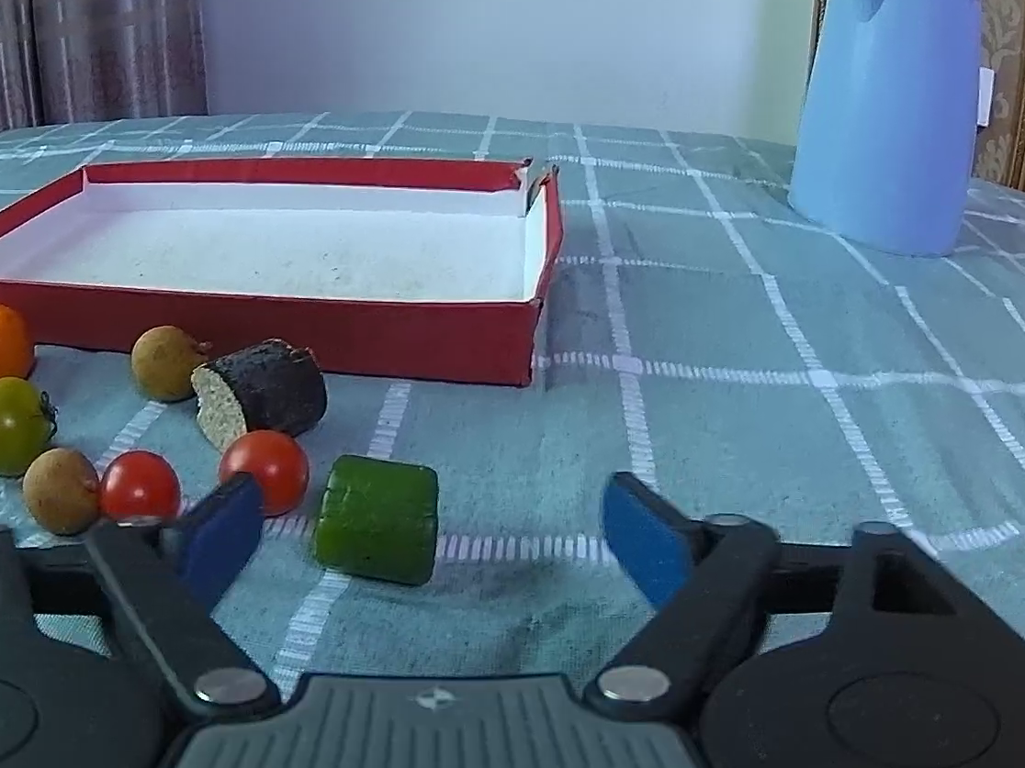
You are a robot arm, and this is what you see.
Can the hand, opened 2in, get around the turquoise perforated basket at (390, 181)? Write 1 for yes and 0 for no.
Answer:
turquoise perforated basket not visible
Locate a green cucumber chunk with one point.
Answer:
(377, 530)
